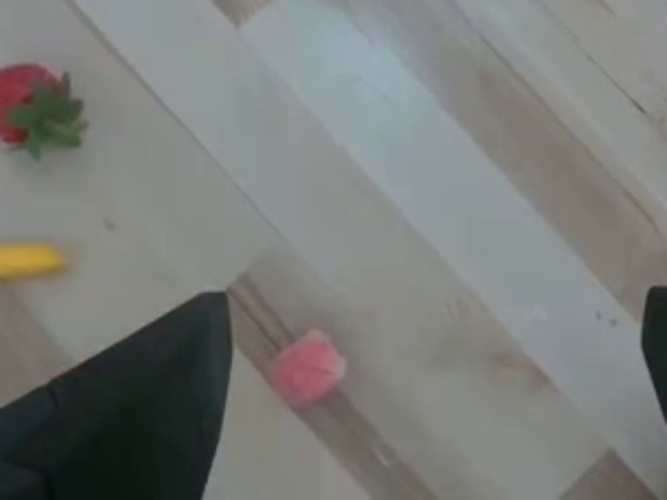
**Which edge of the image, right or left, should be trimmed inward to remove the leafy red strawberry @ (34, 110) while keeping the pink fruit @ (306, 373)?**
left

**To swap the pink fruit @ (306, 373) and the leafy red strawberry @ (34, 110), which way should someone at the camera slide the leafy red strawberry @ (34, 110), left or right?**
right

